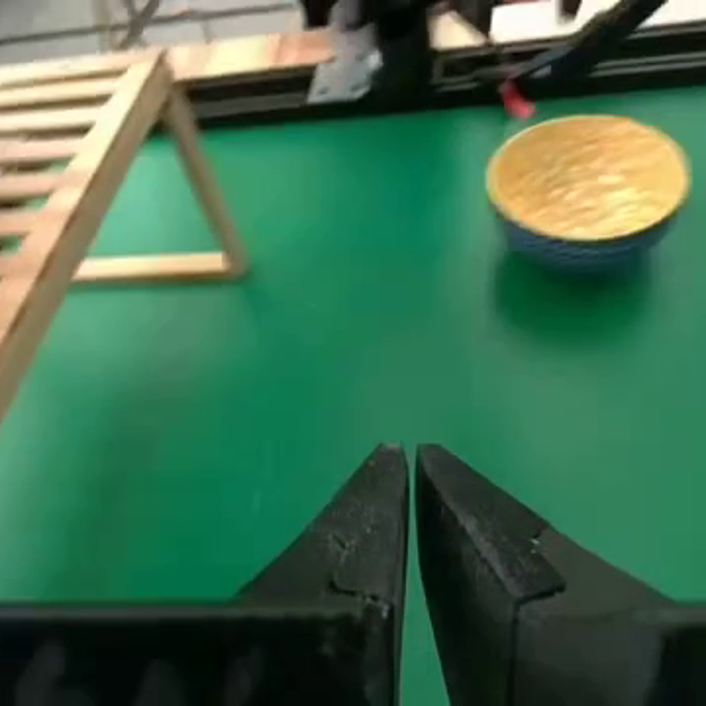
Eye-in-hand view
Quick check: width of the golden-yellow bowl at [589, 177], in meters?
Approx. 0.117 m.
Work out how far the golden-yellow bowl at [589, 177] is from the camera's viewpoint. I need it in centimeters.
Approx. 44.2 cm.
